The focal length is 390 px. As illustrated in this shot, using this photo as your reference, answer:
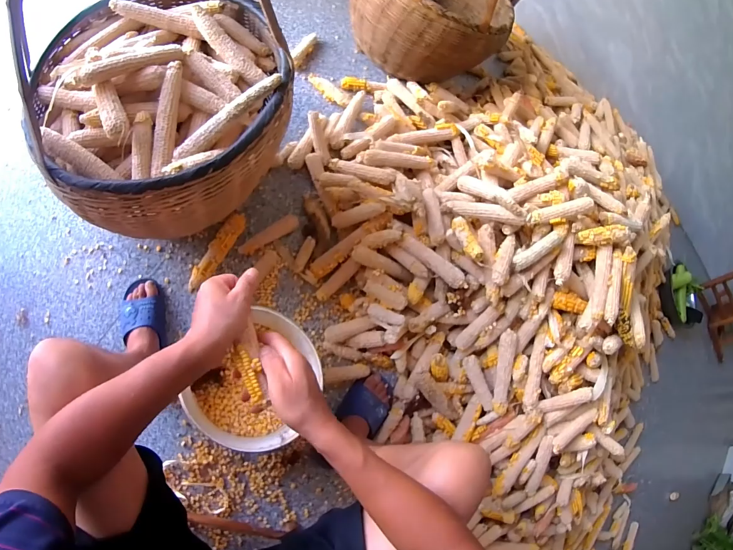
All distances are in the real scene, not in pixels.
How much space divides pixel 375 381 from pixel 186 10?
0.940 m

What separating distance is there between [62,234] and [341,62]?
1.002 metres

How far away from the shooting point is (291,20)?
1.115m

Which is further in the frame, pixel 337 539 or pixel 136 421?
pixel 337 539

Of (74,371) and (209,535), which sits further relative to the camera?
(209,535)

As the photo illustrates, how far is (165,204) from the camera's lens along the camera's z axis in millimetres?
508

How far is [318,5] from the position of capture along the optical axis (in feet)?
3.870

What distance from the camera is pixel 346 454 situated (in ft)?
1.268

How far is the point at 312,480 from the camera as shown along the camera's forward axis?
813mm

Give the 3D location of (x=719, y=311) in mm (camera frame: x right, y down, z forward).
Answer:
(2479, 263, 1835)

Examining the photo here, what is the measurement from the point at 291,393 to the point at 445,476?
22.5cm

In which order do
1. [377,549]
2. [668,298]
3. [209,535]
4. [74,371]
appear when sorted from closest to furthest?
[74,371] < [377,549] < [209,535] < [668,298]

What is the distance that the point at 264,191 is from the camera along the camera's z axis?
37.66 inches

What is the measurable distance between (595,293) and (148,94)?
0.999 m

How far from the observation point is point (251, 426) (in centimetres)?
67.3

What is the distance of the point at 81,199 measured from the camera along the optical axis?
45.7 cm

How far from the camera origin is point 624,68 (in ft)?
4.487

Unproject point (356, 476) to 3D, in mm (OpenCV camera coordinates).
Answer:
(-10, 222, 384)

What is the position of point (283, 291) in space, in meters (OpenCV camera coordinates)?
(-0.199, 0.040, 0.911)

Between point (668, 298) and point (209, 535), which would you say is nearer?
point (209, 535)

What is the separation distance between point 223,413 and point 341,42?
1204 mm

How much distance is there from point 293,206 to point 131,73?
547 millimetres

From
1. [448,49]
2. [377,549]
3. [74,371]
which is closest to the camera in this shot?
[74,371]
